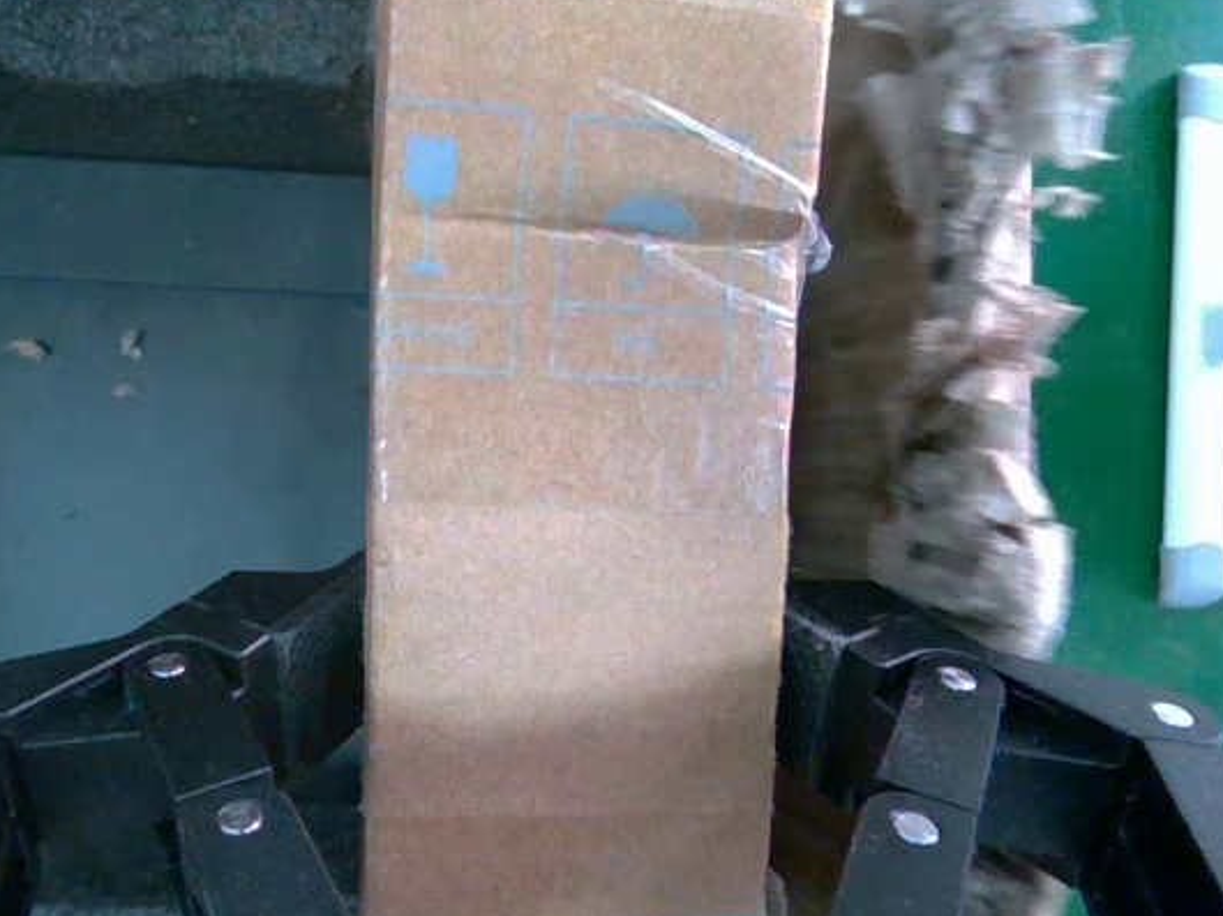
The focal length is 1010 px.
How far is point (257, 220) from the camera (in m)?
0.329
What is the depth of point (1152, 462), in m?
1.058
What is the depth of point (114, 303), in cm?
33.8
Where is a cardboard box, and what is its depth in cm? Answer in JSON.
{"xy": [598, 58], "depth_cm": 11.4}
